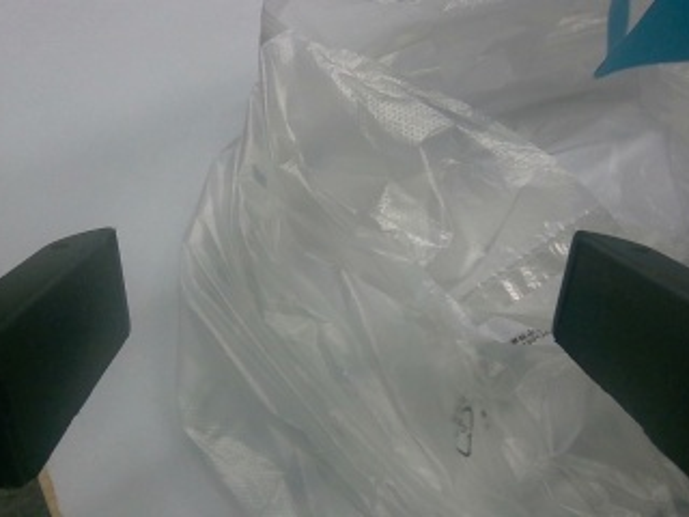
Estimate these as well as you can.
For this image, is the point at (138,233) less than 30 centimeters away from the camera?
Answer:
yes
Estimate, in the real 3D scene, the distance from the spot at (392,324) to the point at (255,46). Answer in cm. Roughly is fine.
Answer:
Looks like 19 centimeters.
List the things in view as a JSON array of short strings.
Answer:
["crumpled clear plastic bag or wrapping", "blue piece at the top right", "two dark gripper fingers", "white surface"]
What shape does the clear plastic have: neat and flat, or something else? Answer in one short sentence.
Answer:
It is an irregular, crumpled shape with many folds and creases.
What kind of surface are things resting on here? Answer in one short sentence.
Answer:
They are resting on a plain white or pale grey surface.
